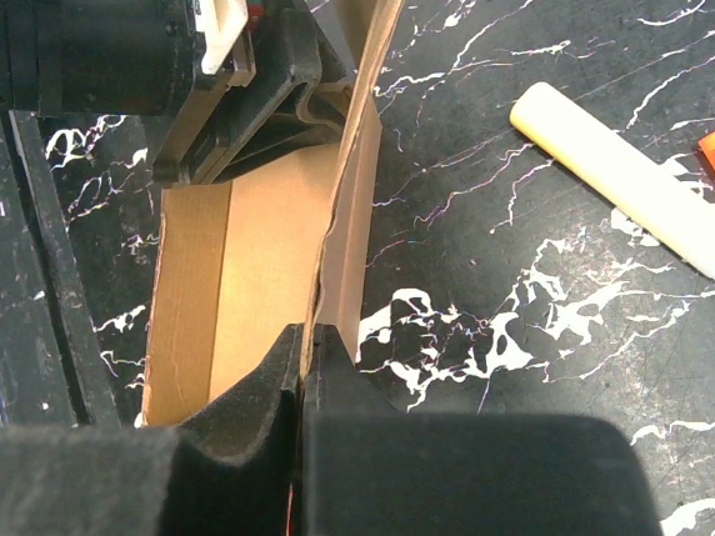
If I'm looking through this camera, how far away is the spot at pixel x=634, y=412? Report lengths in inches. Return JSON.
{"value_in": 9.7}
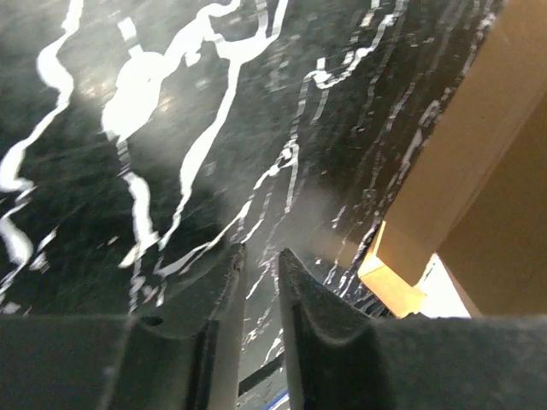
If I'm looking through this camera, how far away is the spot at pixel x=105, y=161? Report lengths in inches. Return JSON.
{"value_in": 3.4}
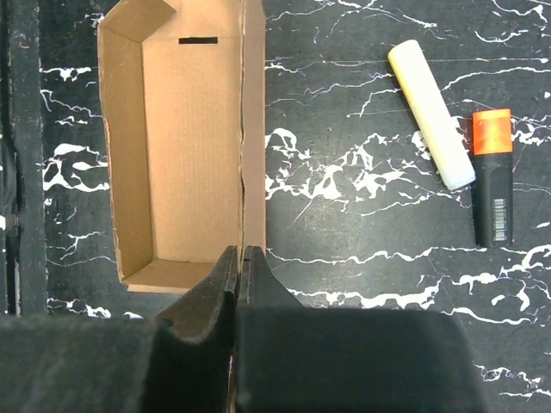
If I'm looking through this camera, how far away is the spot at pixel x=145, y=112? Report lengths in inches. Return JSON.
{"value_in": 11.2}
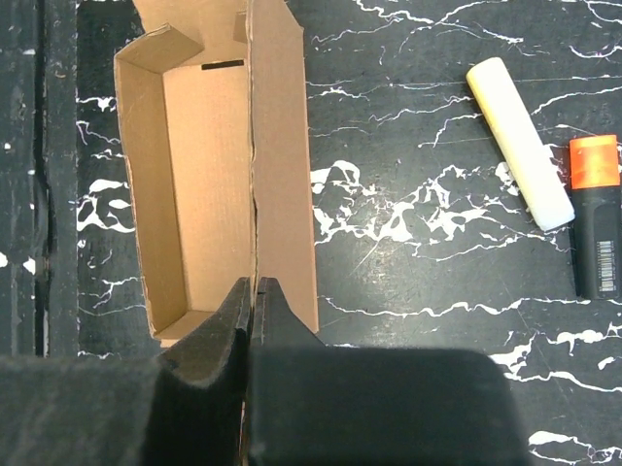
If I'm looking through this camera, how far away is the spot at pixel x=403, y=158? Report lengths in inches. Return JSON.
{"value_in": 11.9}
